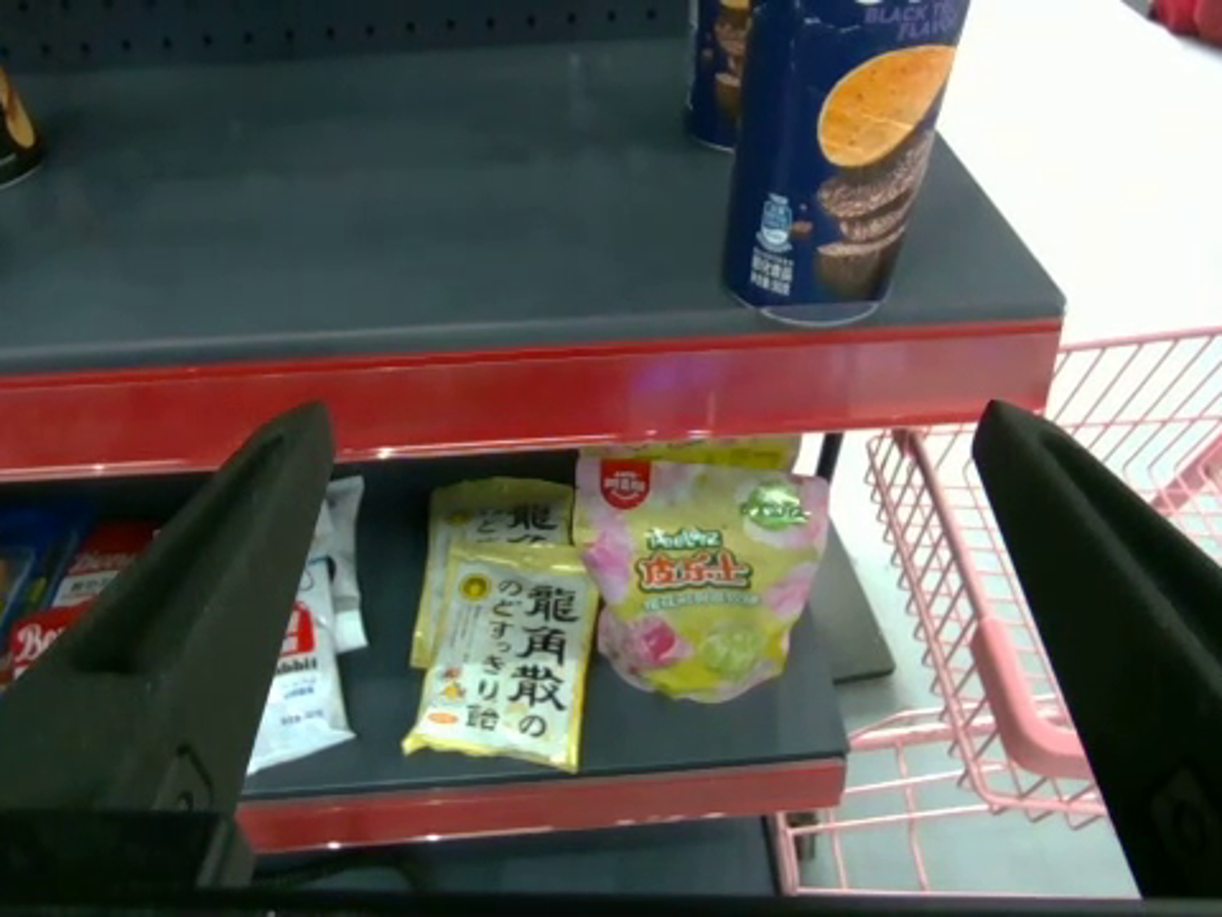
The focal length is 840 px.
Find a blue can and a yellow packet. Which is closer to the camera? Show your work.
Blue can: at (851, 54), depth ≈ 24.0 cm
Yellow packet: at (505, 678), depth ≈ 65.3 cm
Compare the depths: 24.0 < 65.3
Closer: blue can
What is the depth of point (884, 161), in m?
0.264
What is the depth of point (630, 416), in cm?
31.7
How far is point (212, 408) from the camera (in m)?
0.308
